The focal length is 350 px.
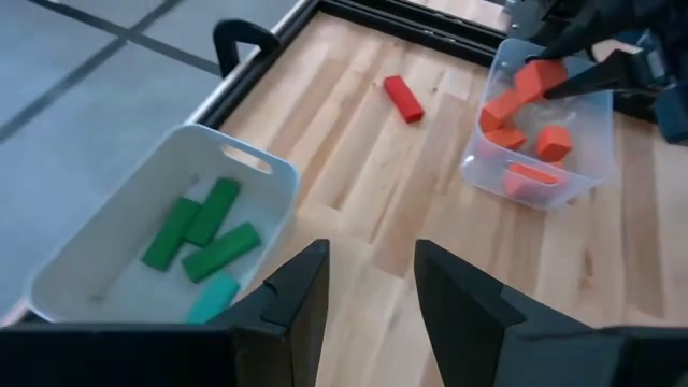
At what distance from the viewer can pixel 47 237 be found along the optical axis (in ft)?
3.930

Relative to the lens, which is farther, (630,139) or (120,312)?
(630,139)

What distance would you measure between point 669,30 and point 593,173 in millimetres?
145

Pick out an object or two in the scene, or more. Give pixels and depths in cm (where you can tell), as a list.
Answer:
- clear tray (538, 184)
- green blocks (204, 237): 34.7 cm
- white tray (269, 199): 37.9 cm

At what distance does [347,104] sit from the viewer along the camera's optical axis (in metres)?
0.475

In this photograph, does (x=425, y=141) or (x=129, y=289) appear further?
(x=425, y=141)

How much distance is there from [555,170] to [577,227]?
104 mm

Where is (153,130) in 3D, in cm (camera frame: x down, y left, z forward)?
(-27.9, 81.4, 145.9)

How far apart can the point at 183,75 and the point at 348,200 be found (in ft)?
5.128

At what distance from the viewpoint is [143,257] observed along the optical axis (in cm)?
33.5

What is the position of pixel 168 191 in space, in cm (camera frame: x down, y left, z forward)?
(-0.5, 18.2, 35.5)

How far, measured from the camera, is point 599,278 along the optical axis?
0.374 meters

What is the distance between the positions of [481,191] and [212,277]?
31.7cm

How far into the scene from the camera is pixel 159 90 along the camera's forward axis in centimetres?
157.4

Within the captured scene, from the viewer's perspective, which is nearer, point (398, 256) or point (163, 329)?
point (163, 329)

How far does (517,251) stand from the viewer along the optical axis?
38.4 cm

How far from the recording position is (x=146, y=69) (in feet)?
5.366

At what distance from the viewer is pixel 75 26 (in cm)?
174.8
